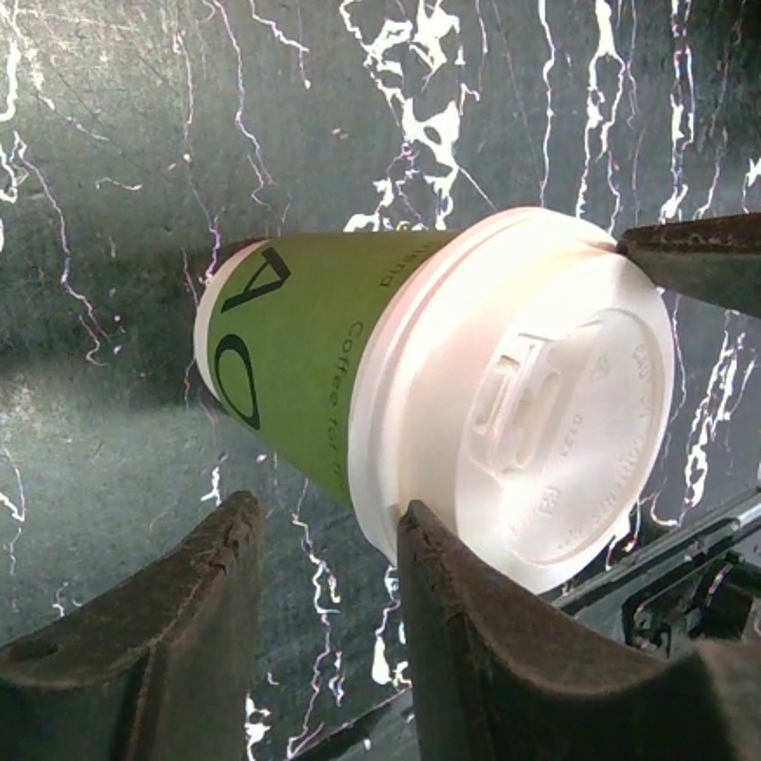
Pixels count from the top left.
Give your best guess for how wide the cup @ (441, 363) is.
66 millimetres

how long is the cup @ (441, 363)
133 millimetres

